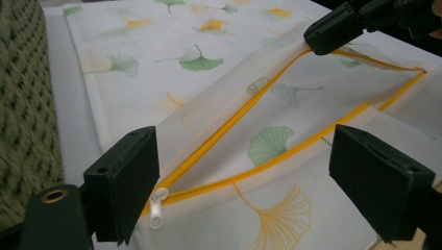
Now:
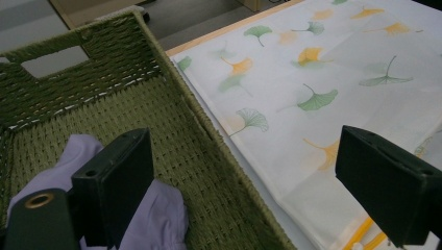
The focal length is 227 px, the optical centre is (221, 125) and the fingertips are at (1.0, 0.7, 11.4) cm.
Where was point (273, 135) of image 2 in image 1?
[137, 82]
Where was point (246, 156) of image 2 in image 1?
[90, 94]
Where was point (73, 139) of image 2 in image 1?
out of view
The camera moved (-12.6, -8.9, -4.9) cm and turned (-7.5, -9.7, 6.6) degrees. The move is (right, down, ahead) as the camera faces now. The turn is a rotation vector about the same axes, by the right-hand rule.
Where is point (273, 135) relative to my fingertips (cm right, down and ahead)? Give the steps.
In image 1: (137, 82)
Lens distortion: small
With the camera's turn undone = (137, 82) rotated by (7.5, 9.7, -6.6) degrees = (171, 61)
Parallax in x = 171 - 273 = -102 px
Pixels from centre = 171 - 221 = -50 px
Depth = (focal length * move right - pixels from centre * move ahead) / parallax = (227 * (-12.6) - (-50) * (-4.9)) / (-102) = (-2860.2 - 245) / (-102) = -3105.2 / (-102) = 30.4 cm
Right of the camera = (x - centre x) * depth / focal length = (273 - 221) * 30.4 / 227 = 7.0 cm
Down from the camera = (y - centre y) * depth / focal length = (135 - 125) * 30.4 / 227 = 1.3 cm
Offset = (right, down, depth) - fingertips = (7.0, 1.3, 30.4) - (1.0, 0.7, 11.4) = (6.0, 0.6, 19.0) cm
Between the fingers? no
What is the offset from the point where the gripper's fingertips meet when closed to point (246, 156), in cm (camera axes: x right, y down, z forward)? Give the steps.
In image 1: (90, 94)
Lens distortion: small
With the camera's turn undone = (90, 94) rotated by (7.5, 9.7, -6.6) degrees = (131, 79)
Parallax in x = 131 - 246 = -115 px
Pixels from centre = 131 - 221 = -90 px
Depth = (focal length * move right - pixels from centre * move ahead) / parallax = (227 * (-12.6) - (-90) * (-4.9)) / (-115) = (-2860.2 - 441) / (-115) = -3301.2 / (-115) = 28.7 cm
Right of the camera = (x - centre x) * depth / focal length = (246 - 221) * 28.7 / 227 = 3.2 cm
Down from the camera = (y - centre y) * depth / focal length = (156 - 125) * 28.7 / 227 = 3.9 cm
Offset = (right, down, depth) - fingertips = (3.2, 3.9, 28.7) - (1.0, 0.7, 11.4) = (2.2, 3.2, 17.3) cm
Between the fingers? no
